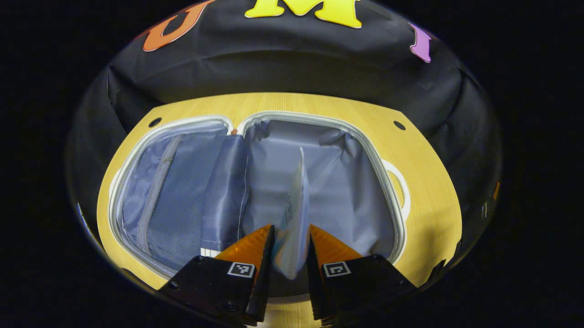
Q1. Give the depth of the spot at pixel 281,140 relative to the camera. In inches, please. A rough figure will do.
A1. 10 in

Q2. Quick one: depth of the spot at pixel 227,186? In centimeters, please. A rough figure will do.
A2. 14 cm

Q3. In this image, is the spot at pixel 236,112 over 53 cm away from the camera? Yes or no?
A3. No

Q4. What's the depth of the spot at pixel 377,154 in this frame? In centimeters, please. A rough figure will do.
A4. 19 cm

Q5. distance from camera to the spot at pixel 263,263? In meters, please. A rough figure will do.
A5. 0.07 m

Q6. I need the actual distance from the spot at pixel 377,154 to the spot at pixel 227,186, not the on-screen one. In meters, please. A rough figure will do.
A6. 0.21 m

